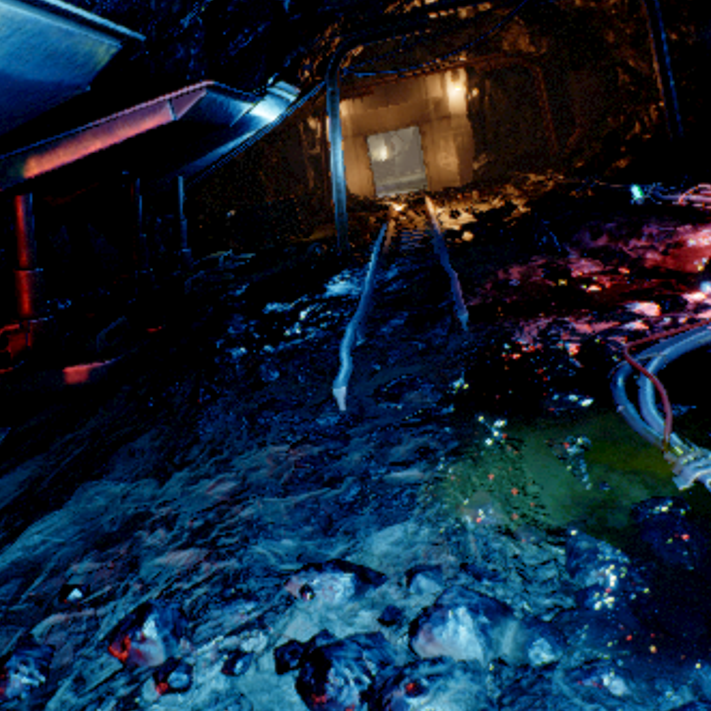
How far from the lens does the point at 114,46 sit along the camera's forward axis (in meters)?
3.27

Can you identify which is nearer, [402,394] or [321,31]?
[402,394]

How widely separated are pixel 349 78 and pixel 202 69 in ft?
56.3

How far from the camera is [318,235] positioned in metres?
15.2

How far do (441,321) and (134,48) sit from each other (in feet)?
10.8

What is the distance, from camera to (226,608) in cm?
237

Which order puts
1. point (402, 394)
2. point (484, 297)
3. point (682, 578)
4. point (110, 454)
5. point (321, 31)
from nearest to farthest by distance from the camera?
1. point (682, 578)
2. point (110, 454)
3. point (402, 394)
4. point (484, 297)
5. point (321, 31)

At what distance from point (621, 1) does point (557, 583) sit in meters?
12.7

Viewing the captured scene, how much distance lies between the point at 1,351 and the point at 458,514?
5.26 metres

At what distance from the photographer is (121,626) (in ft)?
7.31

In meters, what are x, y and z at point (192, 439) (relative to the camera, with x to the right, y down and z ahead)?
(-0.97, 0.47, 3.94)

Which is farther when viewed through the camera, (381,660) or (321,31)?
(321,31)

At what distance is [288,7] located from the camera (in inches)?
316

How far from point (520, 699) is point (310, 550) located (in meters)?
1.00

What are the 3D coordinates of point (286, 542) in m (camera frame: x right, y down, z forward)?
(-0.29, 0.73, 2.78)

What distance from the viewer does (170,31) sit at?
4.32 m

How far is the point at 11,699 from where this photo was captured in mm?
2063

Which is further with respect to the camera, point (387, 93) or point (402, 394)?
point (387, 93)

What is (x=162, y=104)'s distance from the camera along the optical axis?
185 inches

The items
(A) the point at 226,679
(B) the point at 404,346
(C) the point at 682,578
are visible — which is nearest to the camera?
(A) the point at 226,679

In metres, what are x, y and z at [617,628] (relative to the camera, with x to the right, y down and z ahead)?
(0.73, 0.77, 2.18)

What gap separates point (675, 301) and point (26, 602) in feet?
15.0

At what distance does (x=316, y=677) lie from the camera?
6.52ft
